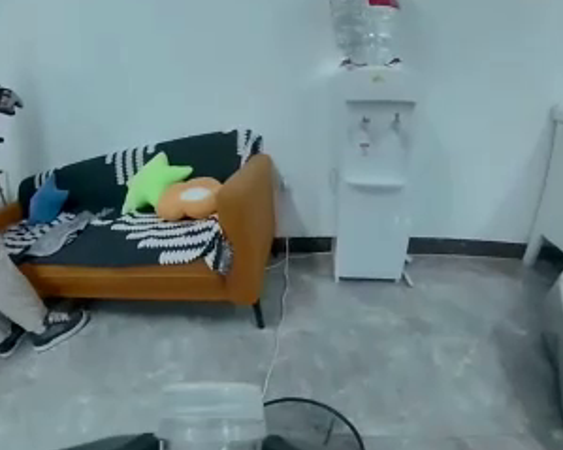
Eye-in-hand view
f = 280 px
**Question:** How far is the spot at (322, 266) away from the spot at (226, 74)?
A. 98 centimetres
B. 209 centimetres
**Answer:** A

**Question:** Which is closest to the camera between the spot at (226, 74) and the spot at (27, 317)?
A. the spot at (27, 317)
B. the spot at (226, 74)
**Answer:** A

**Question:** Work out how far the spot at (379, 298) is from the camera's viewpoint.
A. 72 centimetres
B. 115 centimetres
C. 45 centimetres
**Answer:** B

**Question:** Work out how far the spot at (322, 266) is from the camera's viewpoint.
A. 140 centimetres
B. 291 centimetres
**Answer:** A

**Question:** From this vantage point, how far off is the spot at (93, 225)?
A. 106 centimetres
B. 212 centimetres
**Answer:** A

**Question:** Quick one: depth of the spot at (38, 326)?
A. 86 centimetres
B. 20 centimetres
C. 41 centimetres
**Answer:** A

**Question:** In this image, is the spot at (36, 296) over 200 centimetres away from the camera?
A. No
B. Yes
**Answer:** A

